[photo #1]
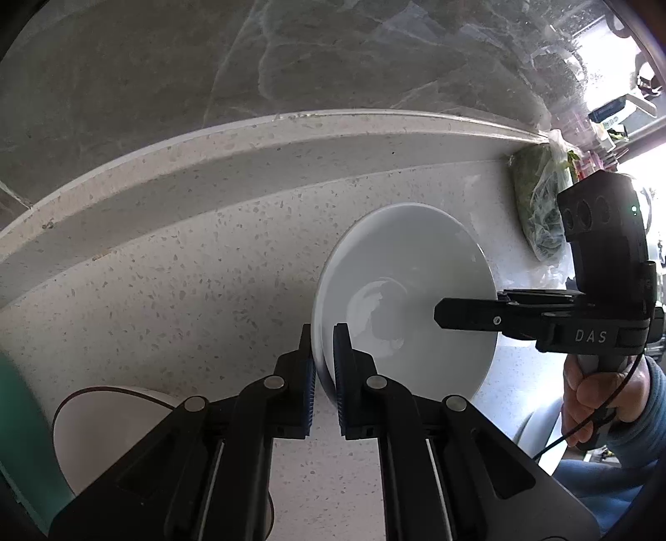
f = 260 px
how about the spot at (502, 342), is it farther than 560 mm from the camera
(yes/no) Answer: no
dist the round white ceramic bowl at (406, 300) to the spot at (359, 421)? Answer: 109 mm
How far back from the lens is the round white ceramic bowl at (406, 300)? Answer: 167 mm
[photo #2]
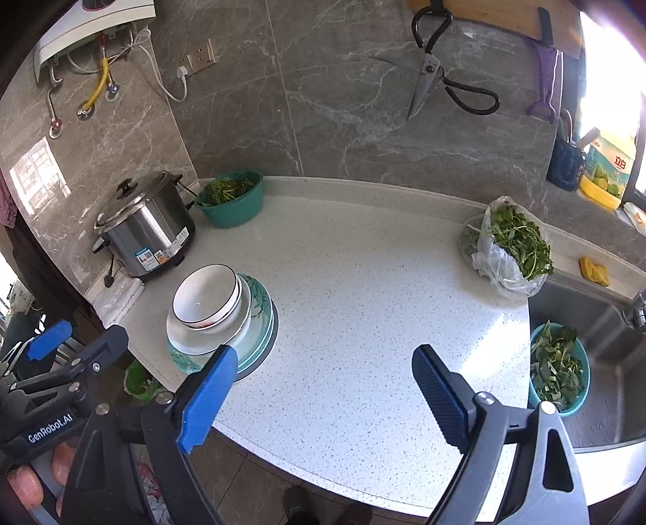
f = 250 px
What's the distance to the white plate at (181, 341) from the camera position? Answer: 362 mm
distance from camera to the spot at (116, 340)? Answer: 129 mm
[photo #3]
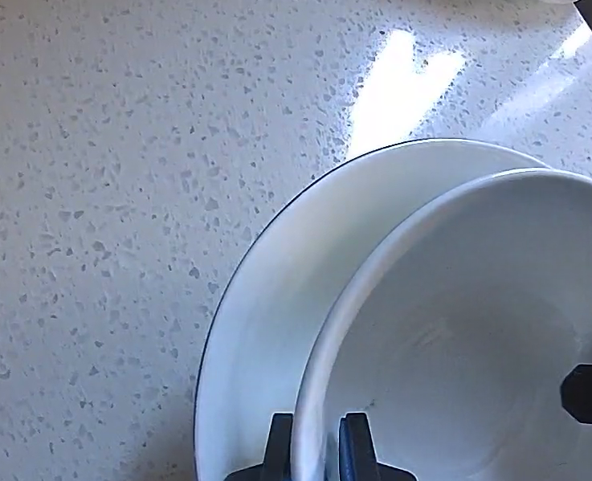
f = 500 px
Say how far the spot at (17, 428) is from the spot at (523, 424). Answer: 194 mm
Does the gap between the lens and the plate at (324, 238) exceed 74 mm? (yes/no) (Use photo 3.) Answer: yes
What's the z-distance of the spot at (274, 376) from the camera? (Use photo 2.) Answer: 377 mm
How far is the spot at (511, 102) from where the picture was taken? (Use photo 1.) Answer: 167 mm
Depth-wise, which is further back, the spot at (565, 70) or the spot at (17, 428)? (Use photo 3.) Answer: the spot at (565, 70)
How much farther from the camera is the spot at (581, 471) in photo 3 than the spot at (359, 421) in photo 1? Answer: 78 mm
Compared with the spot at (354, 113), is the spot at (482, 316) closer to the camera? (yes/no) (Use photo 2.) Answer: yes
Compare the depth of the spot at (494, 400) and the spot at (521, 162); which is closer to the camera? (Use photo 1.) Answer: the spot at (494, 400)
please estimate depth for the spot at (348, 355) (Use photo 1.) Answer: 99 mm
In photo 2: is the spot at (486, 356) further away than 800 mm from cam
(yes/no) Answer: no
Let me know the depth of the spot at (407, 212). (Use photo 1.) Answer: 132 mm
